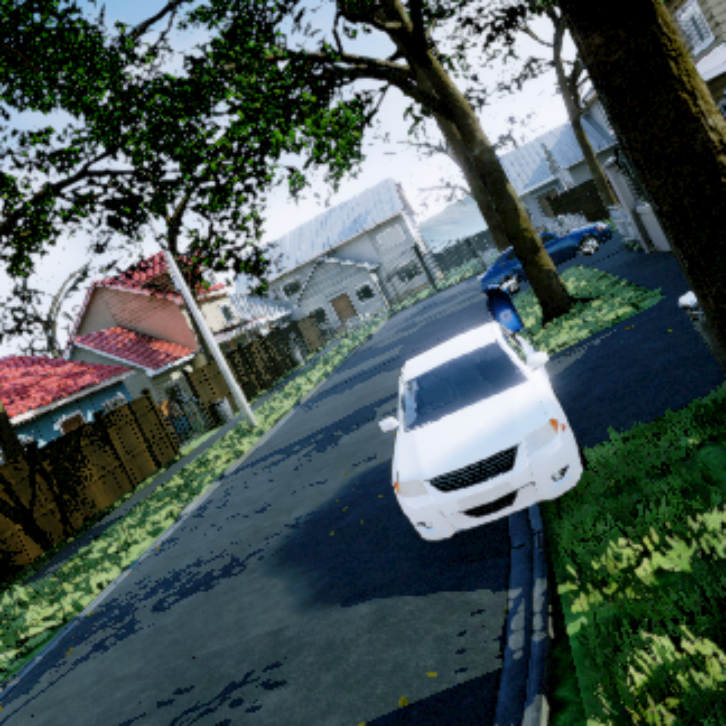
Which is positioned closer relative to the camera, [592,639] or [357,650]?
[592,639]

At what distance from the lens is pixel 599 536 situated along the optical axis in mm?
5606

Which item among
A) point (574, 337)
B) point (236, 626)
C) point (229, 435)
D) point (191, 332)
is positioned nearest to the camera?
point (236, 626)

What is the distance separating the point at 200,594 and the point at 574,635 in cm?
542

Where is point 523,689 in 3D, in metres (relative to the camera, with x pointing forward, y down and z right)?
(4.41, 1.91, 0.91)

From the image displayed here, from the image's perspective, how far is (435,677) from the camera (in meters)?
4.88

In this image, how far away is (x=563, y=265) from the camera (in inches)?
1005

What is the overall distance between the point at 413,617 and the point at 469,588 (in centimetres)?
51

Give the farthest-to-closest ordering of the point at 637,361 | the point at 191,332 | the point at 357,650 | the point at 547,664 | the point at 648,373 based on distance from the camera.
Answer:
the point at 191,332
the point at 637,361
the point at 648,373
the point at 357,650
the point at 547,664

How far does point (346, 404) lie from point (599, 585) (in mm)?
13886

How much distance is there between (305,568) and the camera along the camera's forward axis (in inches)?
316

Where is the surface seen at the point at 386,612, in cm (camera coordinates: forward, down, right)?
(609, 208, 16)

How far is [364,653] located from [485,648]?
1.06m

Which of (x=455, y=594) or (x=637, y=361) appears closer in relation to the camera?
(x=455, y=594)

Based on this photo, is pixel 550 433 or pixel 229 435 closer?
pixel 550 433

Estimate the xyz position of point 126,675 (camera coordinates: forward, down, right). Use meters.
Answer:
(7.31, 3.25, -2.49)

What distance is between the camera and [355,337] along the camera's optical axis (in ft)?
143

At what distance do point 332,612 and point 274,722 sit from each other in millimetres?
1462

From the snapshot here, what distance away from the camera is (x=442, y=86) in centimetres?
1550

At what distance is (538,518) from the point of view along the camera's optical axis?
649cm

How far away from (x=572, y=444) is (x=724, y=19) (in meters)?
19.0

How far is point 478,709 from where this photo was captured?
14.4ft

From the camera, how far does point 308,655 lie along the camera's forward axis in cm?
596
